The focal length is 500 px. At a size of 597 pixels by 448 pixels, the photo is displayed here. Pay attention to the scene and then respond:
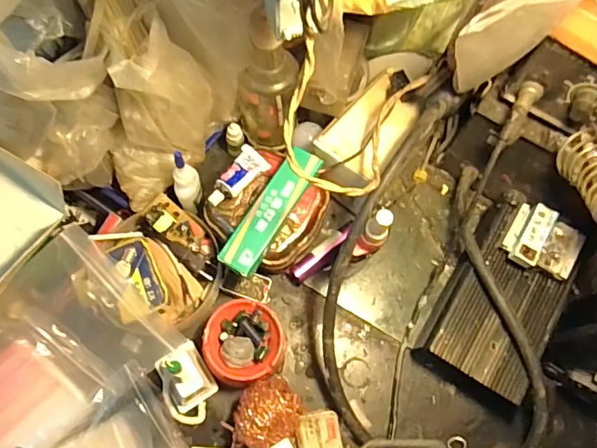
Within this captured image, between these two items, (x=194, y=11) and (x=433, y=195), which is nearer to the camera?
(x=194, y=11)

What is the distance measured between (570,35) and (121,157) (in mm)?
418

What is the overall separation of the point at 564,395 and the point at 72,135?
1.839 ft

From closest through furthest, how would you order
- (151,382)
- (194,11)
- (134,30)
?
1. (194,11)
2. (134,30)
3. (151,382)

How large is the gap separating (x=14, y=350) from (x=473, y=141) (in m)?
0.507

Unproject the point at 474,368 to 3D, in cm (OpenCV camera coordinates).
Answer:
(16.7, 13.7, 48.7)

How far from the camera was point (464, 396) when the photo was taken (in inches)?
21.03

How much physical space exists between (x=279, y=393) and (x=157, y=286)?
161mm

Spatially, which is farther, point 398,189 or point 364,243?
point 398,189

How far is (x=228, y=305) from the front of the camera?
0.511 m

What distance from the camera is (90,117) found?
44.9cm

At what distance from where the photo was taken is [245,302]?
0.512 meters

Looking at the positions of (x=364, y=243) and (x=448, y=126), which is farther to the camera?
(x=448, y=126)

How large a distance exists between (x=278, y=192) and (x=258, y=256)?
6.7 centimetres

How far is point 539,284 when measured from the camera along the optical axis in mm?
512

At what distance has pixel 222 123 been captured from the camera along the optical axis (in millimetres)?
560

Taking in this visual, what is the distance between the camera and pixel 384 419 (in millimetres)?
518

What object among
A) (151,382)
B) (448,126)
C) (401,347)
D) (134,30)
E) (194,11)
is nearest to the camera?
(194,11)

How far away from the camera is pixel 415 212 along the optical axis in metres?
0.594

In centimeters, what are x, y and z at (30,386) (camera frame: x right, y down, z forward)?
(-25.3, 15.3, 46.4)

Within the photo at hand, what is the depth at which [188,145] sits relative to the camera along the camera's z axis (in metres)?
0.507

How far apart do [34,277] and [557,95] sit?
51.5 centimetres

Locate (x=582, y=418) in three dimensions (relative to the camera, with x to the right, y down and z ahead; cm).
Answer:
(29.2, 20.0, 53.5)
